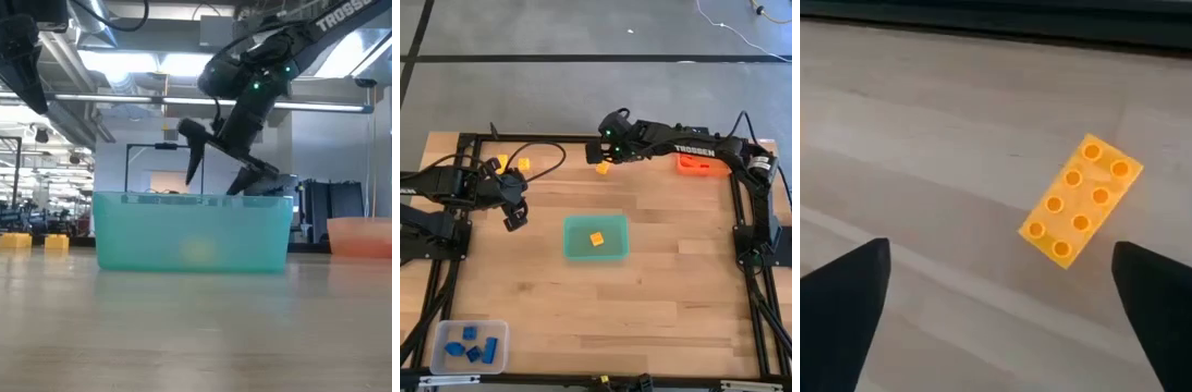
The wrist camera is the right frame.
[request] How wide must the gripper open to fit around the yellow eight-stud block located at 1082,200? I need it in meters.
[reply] about 0.032 m
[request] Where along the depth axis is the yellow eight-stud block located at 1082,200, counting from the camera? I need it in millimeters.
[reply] about 179 mm
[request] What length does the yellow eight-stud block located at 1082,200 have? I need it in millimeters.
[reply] about 64 mm
